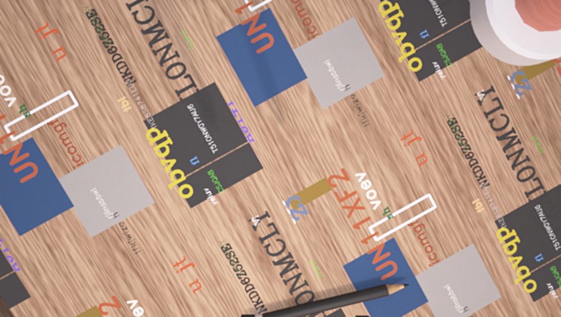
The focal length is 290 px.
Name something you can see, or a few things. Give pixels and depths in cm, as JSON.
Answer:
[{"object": "pen", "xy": [335, 302], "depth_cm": 23.1}]

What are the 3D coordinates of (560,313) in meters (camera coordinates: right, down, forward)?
(0.235, 0.130, 0.247)

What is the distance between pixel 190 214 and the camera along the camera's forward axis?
232mm

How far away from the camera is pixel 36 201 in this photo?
228mm

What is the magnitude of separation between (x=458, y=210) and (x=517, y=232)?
0.05 m

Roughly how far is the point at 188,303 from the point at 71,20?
23.7 cm

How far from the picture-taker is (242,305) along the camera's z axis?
0.776 ft

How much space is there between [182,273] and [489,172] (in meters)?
0.26

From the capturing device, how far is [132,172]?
22.9 cm

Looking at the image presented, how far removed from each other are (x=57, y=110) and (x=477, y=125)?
33.0 centimetres

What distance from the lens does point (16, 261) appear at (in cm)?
22.9

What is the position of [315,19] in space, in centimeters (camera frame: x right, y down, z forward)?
(2.7, -10.9, 23.0)

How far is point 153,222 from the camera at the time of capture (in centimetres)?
23.1

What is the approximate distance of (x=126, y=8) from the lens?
22.5 centimetres

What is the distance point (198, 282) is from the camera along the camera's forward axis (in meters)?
0.23
